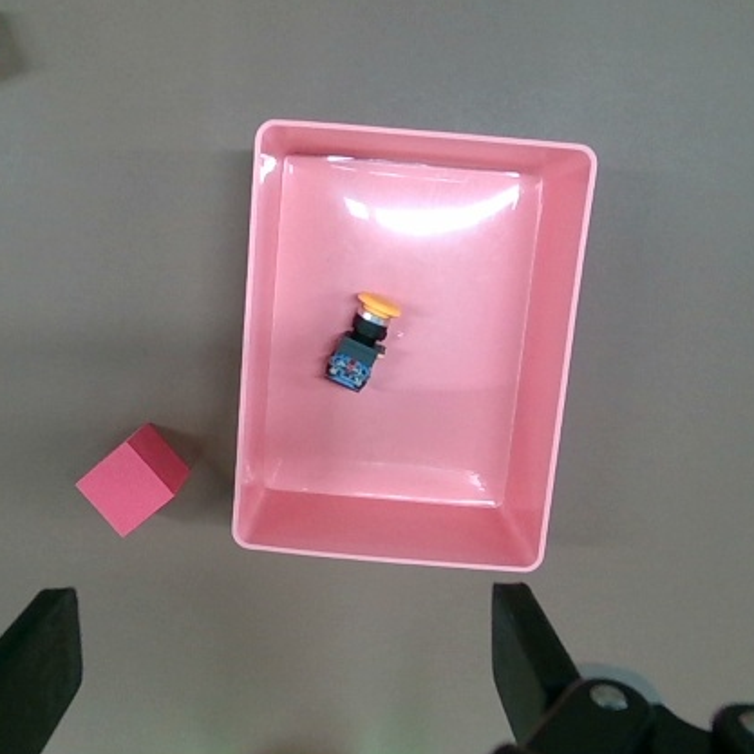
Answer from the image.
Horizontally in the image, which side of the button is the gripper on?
left
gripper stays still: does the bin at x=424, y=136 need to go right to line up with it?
no
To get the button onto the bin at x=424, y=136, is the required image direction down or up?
up
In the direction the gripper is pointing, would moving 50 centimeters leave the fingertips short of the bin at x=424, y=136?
no
